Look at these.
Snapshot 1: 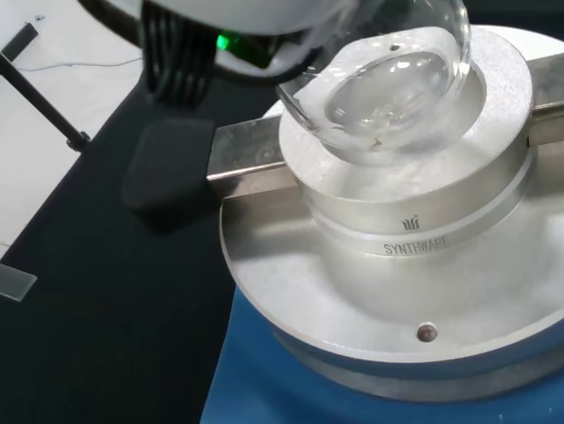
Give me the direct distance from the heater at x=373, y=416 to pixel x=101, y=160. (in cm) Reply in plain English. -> In the real scene, the heater at x=373, y=416 and pixel x=101, y=160 are separated by 30.2 cm, point to point.
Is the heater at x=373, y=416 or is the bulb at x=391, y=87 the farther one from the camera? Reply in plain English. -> Of the heater at x=373, y=416 and the bulb at x=391, y=87, the one sitting further away is the heater.
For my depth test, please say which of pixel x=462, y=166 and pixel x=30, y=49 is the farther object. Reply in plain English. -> Between pixel x=462, y=166 and pixel x=30, y=49, the more distant from the lens is pixel x=30, y=49.
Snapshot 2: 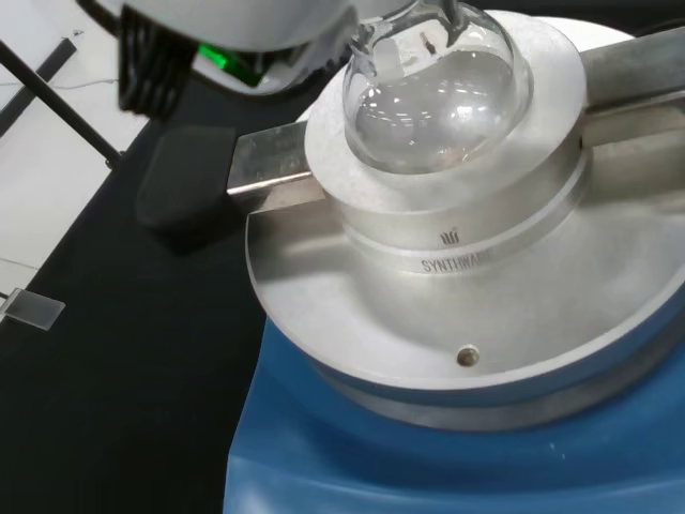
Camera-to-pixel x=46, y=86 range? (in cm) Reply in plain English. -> In this image, the depth of pixel x=46, y=86 is roughly 91.2 cm.
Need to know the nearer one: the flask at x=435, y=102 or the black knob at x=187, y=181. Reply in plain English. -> Between the black knob at x=187, y=181 and the flask at x=435, y=102, the nearer to the camera turns out to be the flask.
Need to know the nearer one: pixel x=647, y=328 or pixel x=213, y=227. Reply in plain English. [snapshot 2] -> Of pixel x=213, y=227 and pixel x=647, y=328, the one nearer the lens is pixel x=647, y=328.
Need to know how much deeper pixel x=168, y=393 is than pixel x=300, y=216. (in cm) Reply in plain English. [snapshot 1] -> Pixel x=168, y=393 is farther from the camera than pixel x=300, y=216 by 8.7 cm.
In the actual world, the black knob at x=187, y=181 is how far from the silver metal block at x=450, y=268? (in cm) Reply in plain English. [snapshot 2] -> The direct distance between the black knob at x=187, y=181 and the silver metal block at x=450, y=268 works out to 8.7 cm.
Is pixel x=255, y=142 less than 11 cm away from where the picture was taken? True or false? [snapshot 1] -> False
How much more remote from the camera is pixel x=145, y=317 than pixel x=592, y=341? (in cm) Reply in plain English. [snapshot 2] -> Measured from the camera, pixel x=145, y=317 sits behind pixel x=592, y=341 by 19.2 cm.
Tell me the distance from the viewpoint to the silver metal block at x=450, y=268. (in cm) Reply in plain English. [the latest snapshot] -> In camera coordinates, the silver metal block at x=450, y=268 has a depth of 17.8 cm.
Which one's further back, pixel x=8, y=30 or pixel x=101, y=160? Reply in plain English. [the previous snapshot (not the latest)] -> Of pixel x=8, y=30 and pixel x=101, y=160, the camera is farther from pixel x=8, y=30.
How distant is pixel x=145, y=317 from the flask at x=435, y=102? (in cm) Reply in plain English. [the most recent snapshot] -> Pixel x=145, y=317 lies at a distance from the flask at x=435, y=102 of about 23.3 cm.
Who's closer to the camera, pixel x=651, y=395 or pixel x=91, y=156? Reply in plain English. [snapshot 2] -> Depth-wise, of pixel x=651, y=395 and pixel x=91, y=156, the nearer is pixel x=651, y=395.
